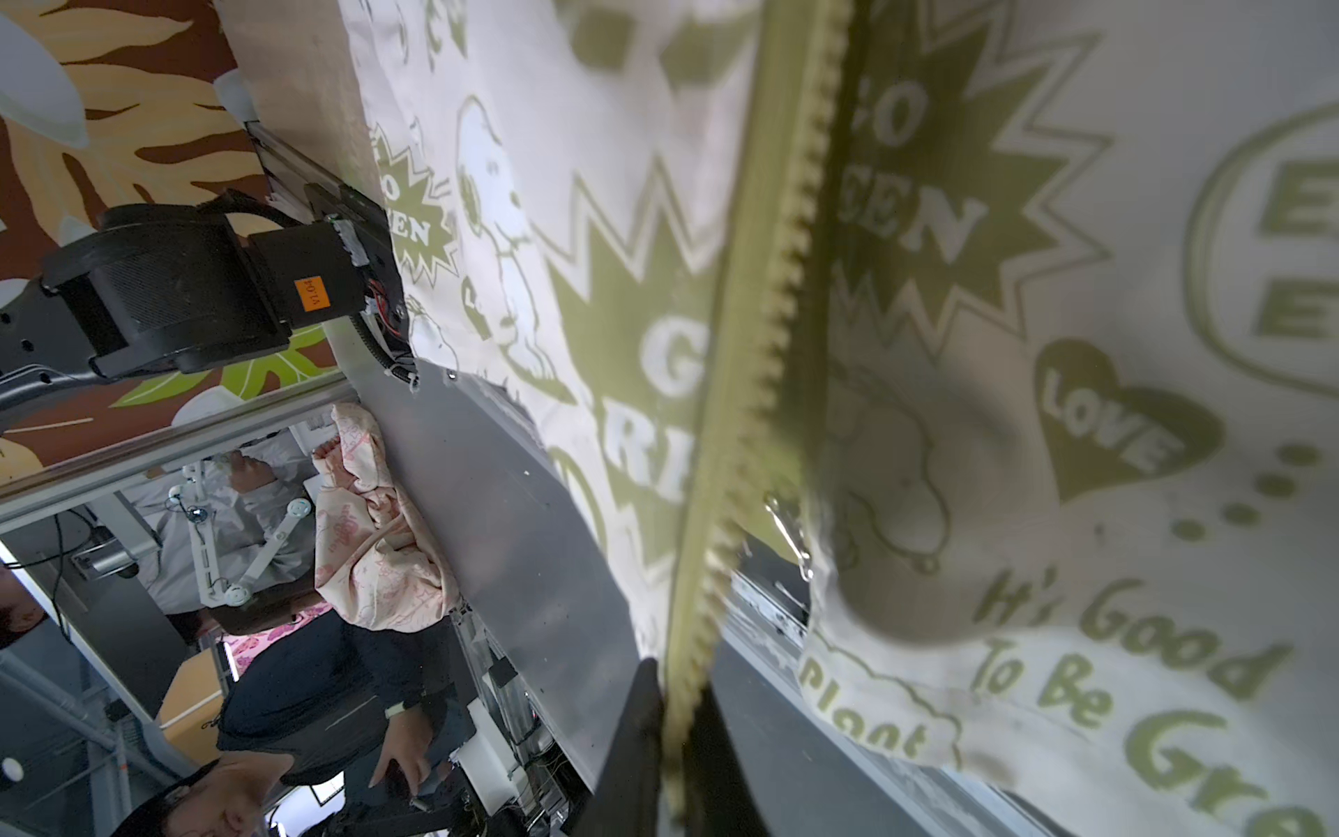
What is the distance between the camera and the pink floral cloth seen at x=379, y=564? about 22.0 inches
